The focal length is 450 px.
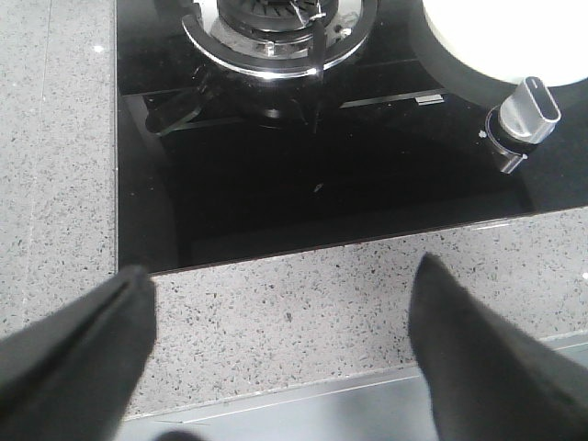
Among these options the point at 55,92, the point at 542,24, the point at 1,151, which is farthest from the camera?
the point at 542,24

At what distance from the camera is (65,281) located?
0.991 ft

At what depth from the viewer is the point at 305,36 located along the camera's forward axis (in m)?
0.384

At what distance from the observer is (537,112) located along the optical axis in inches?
12.65

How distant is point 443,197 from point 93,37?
329 mm

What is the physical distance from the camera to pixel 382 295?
304 millimetres

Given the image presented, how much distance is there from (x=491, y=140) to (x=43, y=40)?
1.276 ft

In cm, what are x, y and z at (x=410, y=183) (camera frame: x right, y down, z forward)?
(8.7, -1.3, 33.9)

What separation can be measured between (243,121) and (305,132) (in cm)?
5.0

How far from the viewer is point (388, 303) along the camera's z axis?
302 mm

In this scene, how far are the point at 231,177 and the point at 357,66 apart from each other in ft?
0.494

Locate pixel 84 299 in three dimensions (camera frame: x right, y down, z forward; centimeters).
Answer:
(-4.0, 1.9, 8.6)

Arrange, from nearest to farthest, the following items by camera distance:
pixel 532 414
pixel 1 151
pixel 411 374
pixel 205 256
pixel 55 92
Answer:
pixel 532 414 < pixel 411 374 < pixel 205 256 < pixel 1 151 < pixel 55 92

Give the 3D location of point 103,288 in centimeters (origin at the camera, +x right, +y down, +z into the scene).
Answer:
(-3.9, 1.8, 9.1)

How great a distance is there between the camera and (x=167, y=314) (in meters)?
0.293

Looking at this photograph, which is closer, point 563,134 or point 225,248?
point 225,248

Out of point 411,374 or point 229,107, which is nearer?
point 411,374

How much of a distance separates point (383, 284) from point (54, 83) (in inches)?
12.26

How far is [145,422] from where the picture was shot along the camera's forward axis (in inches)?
10.52

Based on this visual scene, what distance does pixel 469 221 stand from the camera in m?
0.326

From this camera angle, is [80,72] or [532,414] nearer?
[532,414]

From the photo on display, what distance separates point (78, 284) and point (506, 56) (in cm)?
37.1

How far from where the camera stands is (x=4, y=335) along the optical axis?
0.937 feet
